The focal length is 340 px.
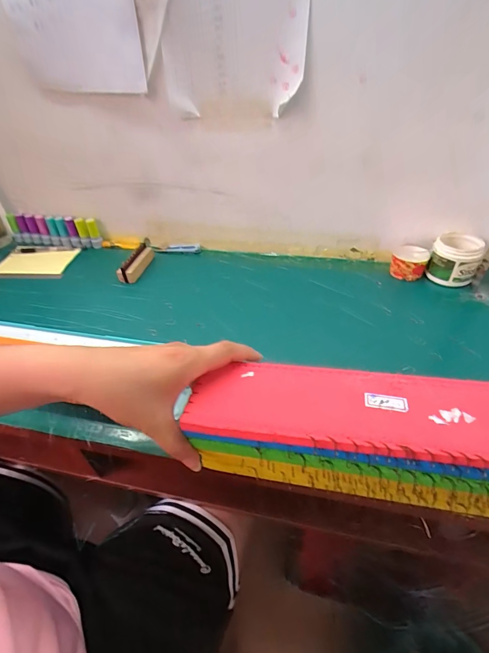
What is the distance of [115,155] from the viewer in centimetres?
62.4

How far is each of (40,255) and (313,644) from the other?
106.2 cm

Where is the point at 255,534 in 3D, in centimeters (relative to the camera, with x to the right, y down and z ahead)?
(2.6, 50.2, 82.3)

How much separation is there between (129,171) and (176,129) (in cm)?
14.1

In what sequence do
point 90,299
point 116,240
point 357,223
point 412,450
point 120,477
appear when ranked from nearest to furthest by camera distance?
point 412,450, point 120,477, point 90,299, point 357,223, point 116,240

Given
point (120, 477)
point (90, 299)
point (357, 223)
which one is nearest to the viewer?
point (120, 477)

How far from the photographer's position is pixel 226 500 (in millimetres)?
506

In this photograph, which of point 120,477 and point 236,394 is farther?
point 120,477

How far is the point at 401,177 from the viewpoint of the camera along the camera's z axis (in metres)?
0.599

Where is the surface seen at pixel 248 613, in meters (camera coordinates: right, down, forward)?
(0.009, 0.686, 0.815)

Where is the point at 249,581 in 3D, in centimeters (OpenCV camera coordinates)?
(1.2, 61.1, 81.6)

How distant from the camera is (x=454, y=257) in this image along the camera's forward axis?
538 mm

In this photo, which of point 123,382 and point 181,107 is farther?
point 181,107

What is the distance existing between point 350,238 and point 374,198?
0.085 m

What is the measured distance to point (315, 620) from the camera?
79.1 cm

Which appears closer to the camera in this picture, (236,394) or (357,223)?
(236,394)

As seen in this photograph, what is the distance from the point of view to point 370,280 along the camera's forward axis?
59.3 cm

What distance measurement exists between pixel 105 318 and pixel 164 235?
24.2 cm

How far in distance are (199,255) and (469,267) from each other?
0.479 meters

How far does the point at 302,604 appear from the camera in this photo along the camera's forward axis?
0.800 m

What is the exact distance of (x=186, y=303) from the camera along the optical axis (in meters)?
0.577

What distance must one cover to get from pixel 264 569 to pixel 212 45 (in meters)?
1.045

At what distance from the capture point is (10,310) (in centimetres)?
57.7
